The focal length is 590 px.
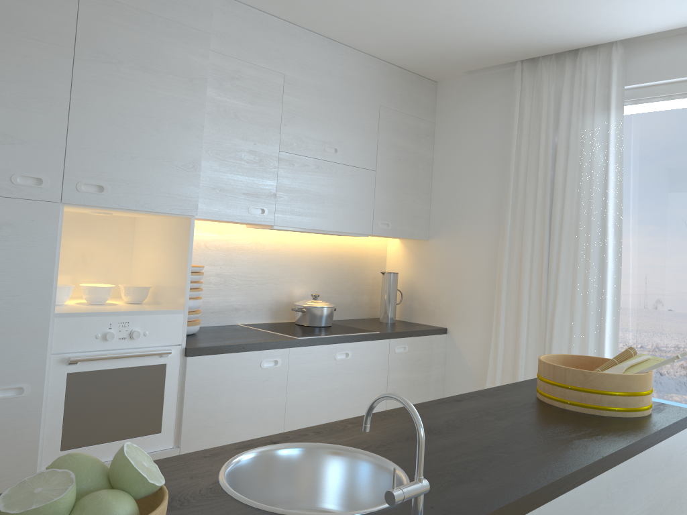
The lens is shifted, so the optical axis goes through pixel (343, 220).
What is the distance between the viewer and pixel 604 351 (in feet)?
10.6

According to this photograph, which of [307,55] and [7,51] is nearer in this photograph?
[7,51]

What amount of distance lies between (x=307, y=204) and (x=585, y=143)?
1.64 metres

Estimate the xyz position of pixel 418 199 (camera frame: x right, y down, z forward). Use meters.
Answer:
(0.53, -0.14, 4.18)

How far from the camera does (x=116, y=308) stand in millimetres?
2574

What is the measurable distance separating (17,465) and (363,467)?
152 cm

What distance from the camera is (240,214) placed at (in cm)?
313

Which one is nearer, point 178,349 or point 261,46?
point 178,349

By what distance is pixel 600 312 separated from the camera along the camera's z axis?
3.31m

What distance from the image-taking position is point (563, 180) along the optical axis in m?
3.50

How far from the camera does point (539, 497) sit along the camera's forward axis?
1.26 m

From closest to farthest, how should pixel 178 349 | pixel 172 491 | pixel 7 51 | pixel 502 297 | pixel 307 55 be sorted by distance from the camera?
pixel 172 491, pixel 7 51, pixel 178 349, pixel 307 55, pixel 502 297

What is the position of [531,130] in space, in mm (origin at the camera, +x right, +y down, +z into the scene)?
(1168, -559, 3700)

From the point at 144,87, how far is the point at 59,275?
1030mm

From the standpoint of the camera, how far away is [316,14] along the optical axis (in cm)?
322

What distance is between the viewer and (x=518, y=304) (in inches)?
143

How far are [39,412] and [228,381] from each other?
0.84m

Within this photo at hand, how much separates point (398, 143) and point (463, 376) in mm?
1624

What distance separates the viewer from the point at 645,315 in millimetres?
3281

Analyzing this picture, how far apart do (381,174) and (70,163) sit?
81.1 inches

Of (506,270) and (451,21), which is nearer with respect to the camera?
(451,21)

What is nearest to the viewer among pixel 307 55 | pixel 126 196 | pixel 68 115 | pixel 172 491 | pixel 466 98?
pixel 172 491

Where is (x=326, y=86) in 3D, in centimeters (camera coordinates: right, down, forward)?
(-10, -80, 355)
